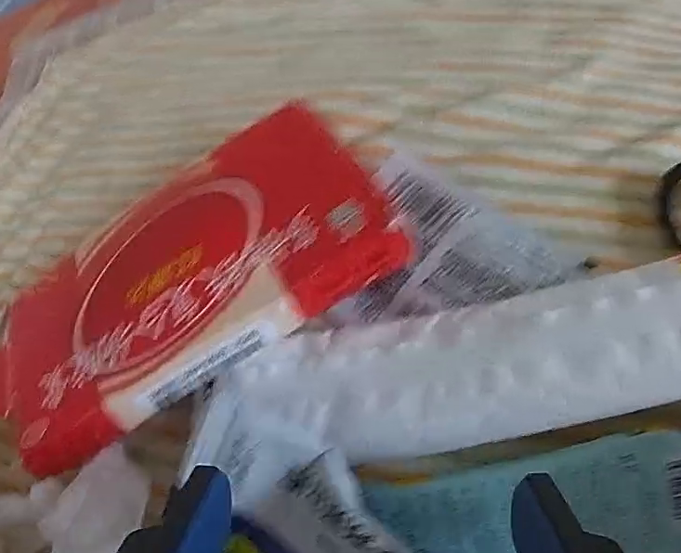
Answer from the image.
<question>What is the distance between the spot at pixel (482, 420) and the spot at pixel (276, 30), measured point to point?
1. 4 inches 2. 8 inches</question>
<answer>2</answer>
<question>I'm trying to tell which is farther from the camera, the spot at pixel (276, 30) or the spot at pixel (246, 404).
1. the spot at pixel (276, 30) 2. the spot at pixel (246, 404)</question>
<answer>1</answer>
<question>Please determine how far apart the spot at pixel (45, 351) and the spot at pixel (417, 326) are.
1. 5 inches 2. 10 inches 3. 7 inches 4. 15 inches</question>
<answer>1</answer>
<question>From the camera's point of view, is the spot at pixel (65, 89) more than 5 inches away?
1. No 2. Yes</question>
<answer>2</answer>
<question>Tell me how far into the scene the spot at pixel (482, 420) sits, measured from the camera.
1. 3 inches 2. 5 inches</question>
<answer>2</answer>
